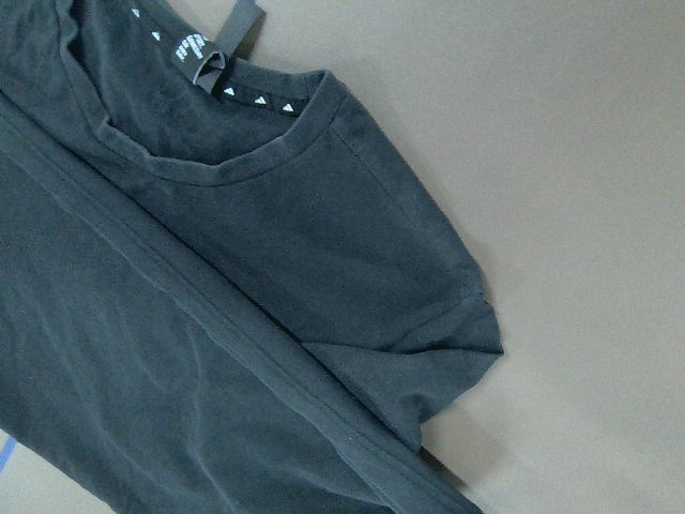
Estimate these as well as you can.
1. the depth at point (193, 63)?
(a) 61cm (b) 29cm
(b) 29cm
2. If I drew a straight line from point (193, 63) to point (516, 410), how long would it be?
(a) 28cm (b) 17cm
(a) 28cm
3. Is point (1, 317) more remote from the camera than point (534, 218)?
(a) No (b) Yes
(b) Yes
